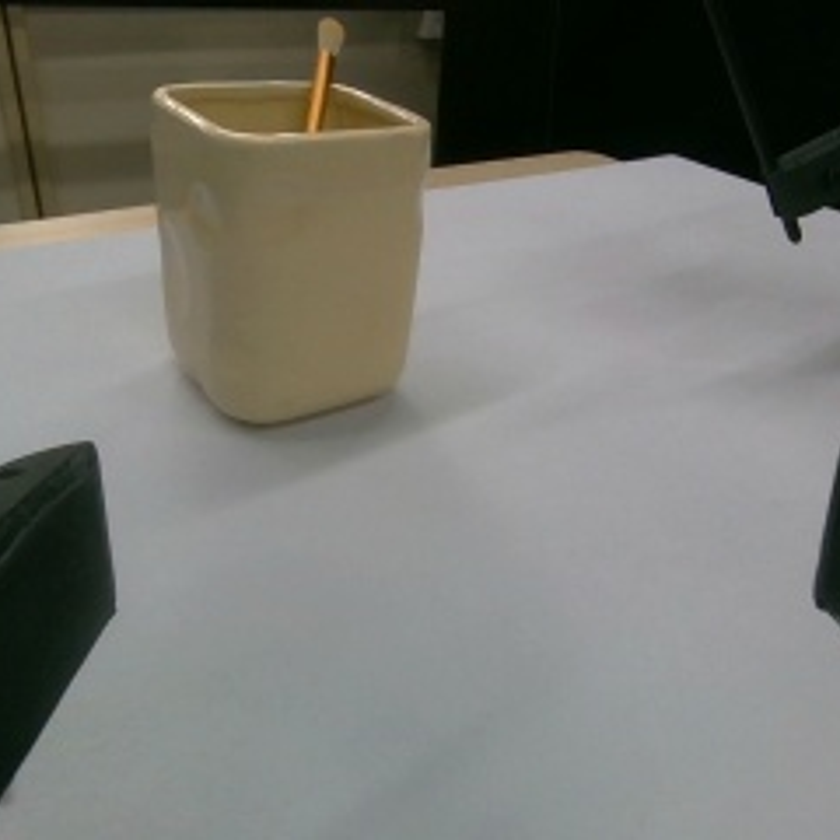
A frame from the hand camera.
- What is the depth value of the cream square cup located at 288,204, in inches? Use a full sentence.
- The picture puts the cream square cup located at 288,204 at a depth of 9 inches.
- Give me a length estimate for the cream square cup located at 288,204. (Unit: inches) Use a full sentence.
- The object referred to as the cream square cup located at 288,204 is roughly 5 inches long.
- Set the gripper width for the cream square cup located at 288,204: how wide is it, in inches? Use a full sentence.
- Side to side, the width of the cream square cup located at 288,204 is about 4 inches.
